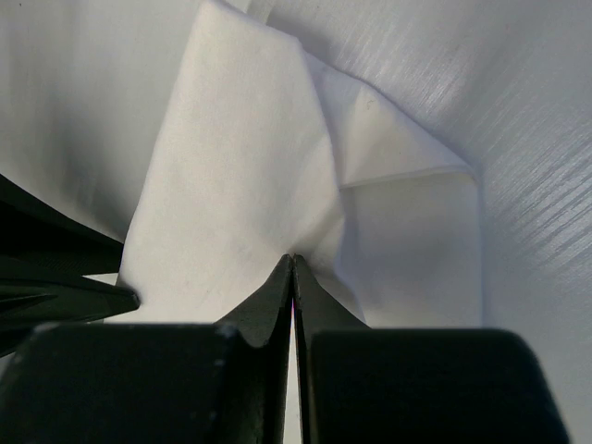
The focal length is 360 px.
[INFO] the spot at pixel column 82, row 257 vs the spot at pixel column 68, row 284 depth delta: 1 in
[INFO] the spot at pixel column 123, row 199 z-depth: 7 in
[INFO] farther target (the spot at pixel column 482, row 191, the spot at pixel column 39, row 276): the spot at pixel column 39, row 276
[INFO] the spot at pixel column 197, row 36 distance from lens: 5 in
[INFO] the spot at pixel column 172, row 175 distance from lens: 6 in
